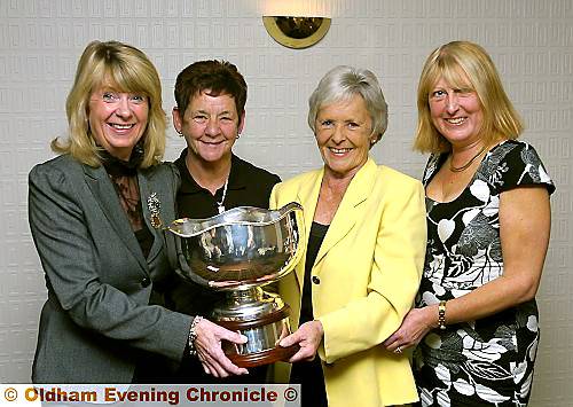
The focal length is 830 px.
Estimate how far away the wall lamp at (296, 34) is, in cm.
270.7
